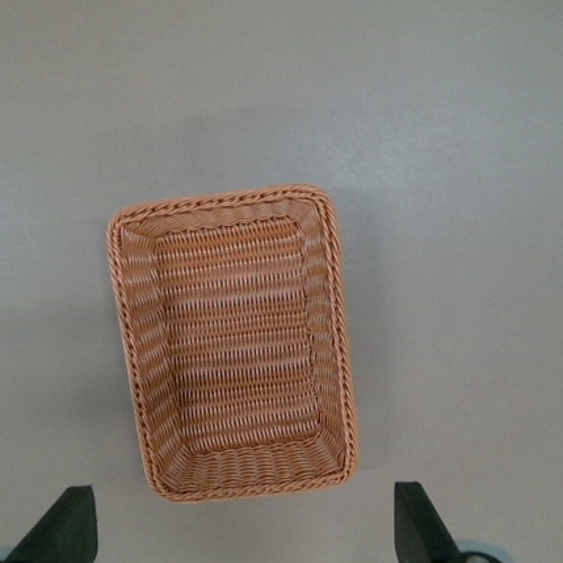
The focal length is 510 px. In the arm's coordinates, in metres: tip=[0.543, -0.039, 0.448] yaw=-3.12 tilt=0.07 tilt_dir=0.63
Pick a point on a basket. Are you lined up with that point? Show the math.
Basket: pixel (227, 282)
Where the gripper would land: (286, 300)
Offset right in the image: about -0.069 m
Offset up in the image: about 0.022 m
Image right, in the arm's axes = (cos(yaw), sin(yaw)) = (cos(-3.12), sin(-3.12)) = (-1.000, -0.022)
Image up, in the arm's axes = (-sin(yaw), cos(yaw)) = (0.022, -1.000)
Move = offset right * image right + offset up * image up = -0.069 * (-1.000, -0.022) + 0.022 * (0.022, -1.000) = (0.069, -0.020) m
Target = tip + move = (0.543, -0.039) + (0.069, -0.020) = (0.612, -0.059) m
Distance to move = sqrt(0.069^2 + (-0.020)^2) = 0.072 m
Lined up (within 0.02 m)? 0.072 >= 0.02, so no
